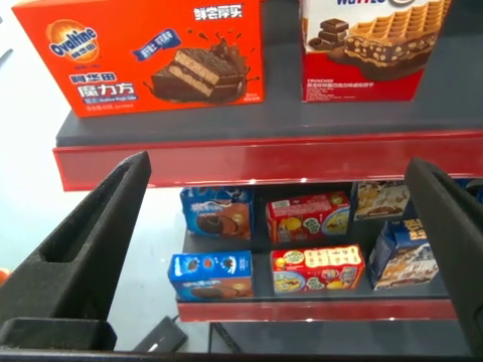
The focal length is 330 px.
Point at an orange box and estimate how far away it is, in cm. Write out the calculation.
Position in the image: (140, 55)
Edges: (42, 58), (261, 58)
Size in the image = 261 − 42 = 219 px
Physical size ≈ 16.4 cm
Distance = focal length × physical size / size in the image = 330 × 16.4 / 219 = 24.7 cm
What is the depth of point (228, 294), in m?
0.53
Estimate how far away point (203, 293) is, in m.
0.53
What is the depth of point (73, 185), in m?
0.28
